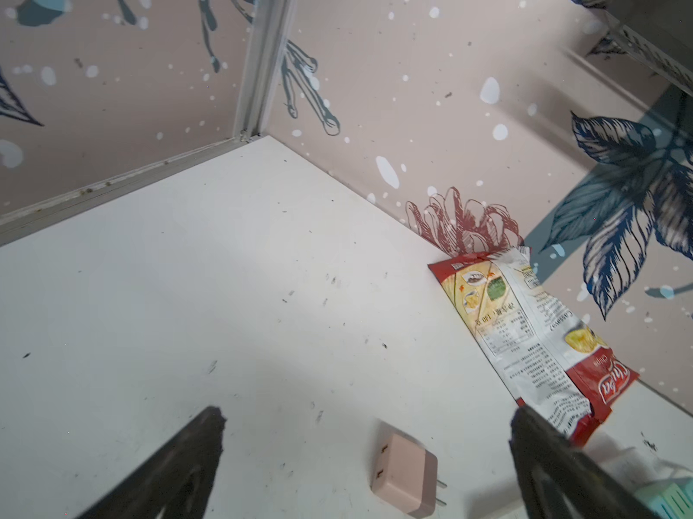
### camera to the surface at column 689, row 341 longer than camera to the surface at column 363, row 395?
Yes.

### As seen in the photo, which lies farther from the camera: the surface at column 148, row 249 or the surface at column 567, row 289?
surface at column 567, row 289

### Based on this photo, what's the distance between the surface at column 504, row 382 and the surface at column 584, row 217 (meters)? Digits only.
0.312

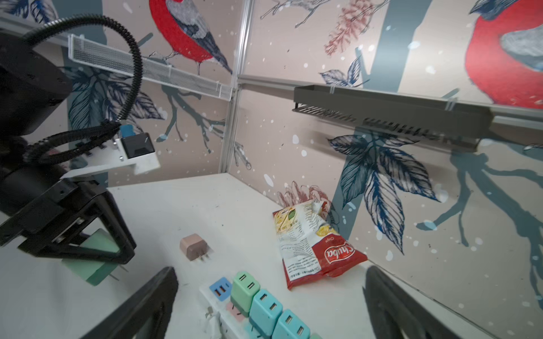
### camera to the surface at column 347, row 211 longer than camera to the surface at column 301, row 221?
Yes.

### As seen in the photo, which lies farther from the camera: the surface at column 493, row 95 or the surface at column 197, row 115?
surface at column 197, row 115

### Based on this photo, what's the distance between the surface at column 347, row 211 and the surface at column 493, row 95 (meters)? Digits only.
0.421

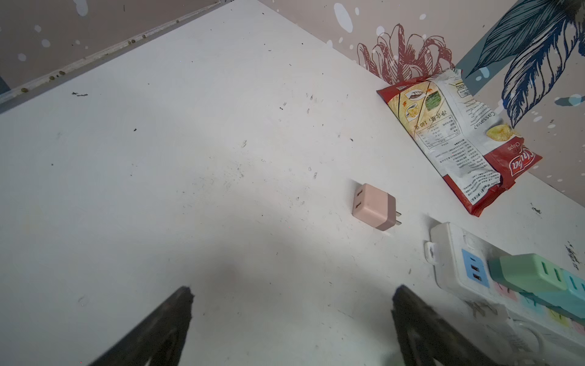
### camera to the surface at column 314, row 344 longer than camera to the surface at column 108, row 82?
No.

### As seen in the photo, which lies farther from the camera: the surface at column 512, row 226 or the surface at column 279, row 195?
surface at column 512, row 226

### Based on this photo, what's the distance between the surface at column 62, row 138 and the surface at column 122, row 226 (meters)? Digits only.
0.102

